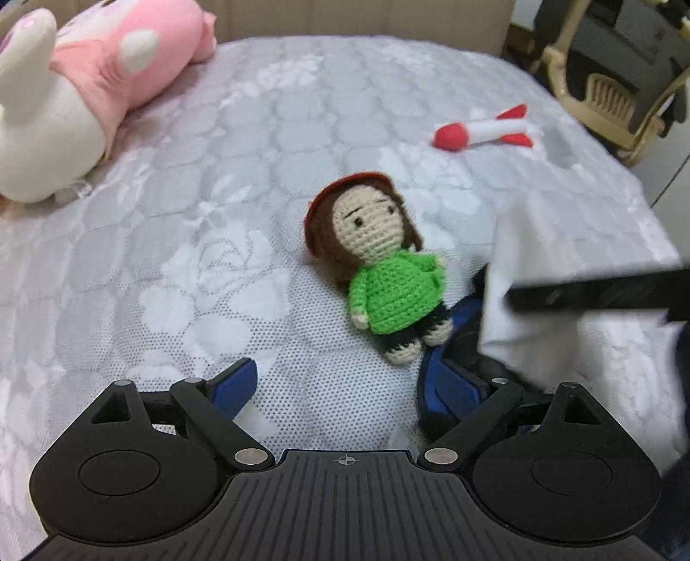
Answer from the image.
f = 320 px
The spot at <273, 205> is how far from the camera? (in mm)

275mm

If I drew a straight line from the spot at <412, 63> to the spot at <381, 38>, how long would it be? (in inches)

6.5in

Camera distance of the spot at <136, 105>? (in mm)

339mm

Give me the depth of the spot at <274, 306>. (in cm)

22.5cm

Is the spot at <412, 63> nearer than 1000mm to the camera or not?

yes

